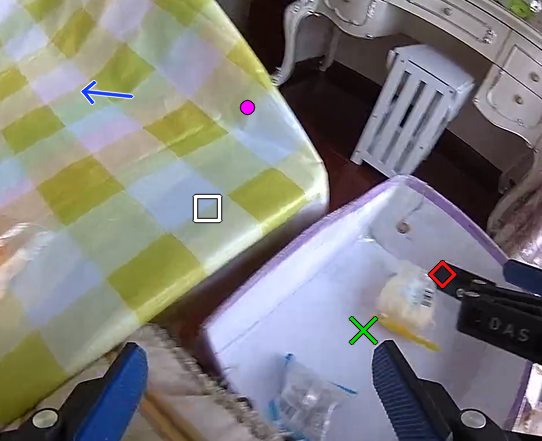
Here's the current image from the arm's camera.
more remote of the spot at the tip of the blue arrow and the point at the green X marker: point at the green X marker
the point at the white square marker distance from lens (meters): 0.26
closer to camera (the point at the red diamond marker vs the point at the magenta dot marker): point at the red diamond marker
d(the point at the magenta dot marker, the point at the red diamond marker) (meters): 0.22
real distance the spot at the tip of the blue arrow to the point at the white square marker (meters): 0.21
